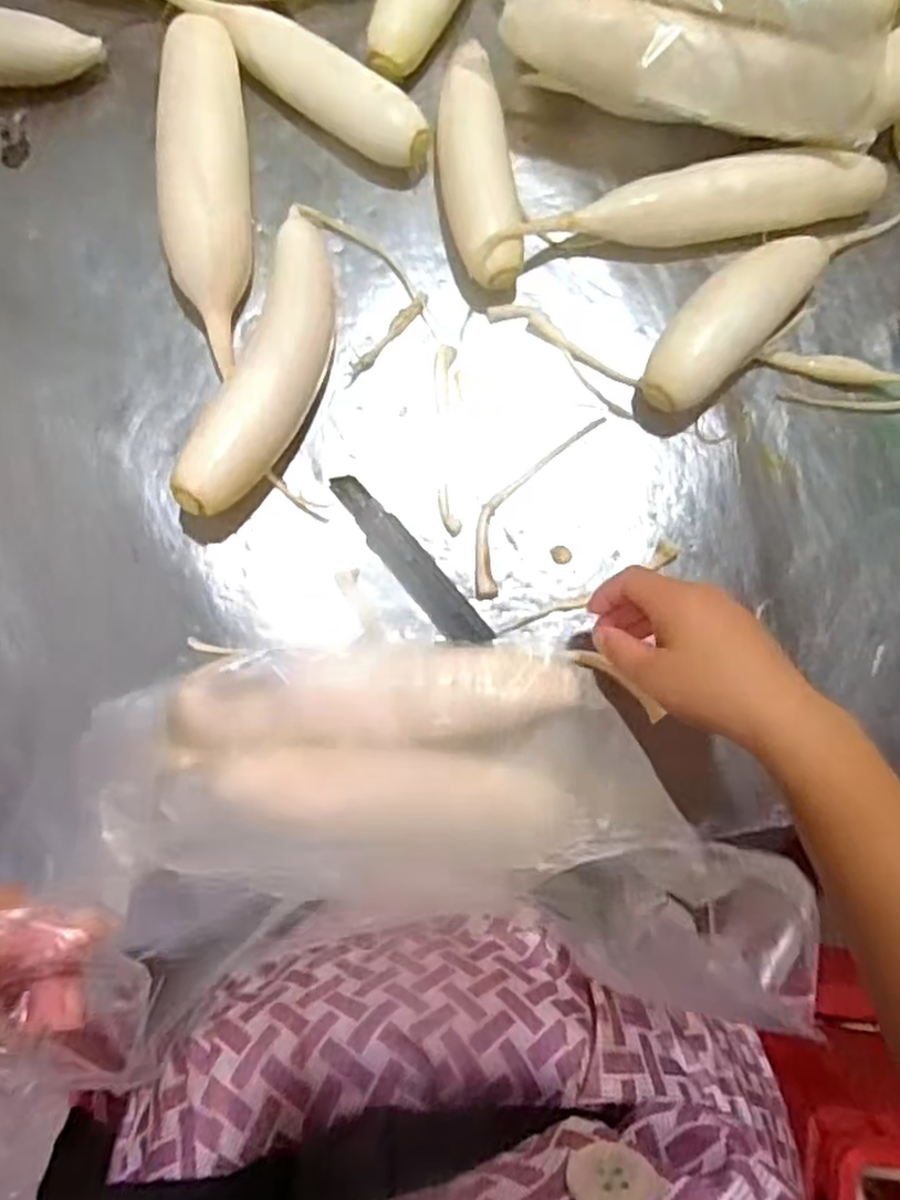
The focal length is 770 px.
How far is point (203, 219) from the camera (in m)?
0.542
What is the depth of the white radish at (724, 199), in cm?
58.4
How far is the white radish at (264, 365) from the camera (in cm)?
54.9
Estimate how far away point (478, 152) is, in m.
0.560
